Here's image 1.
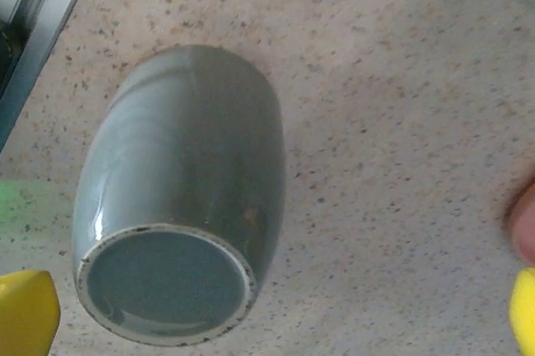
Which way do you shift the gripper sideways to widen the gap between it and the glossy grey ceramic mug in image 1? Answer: right
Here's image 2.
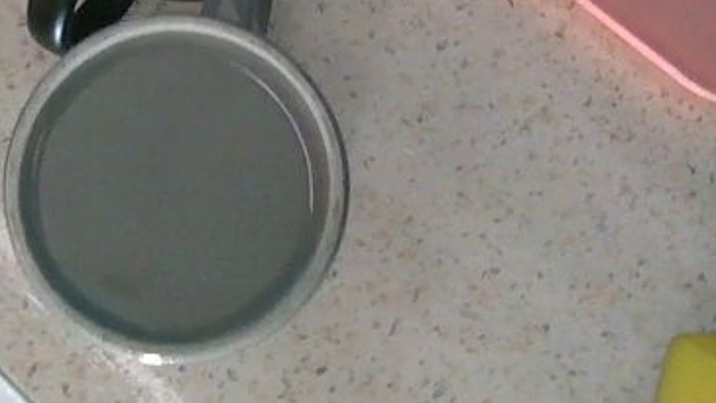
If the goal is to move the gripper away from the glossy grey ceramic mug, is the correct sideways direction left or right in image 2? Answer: right
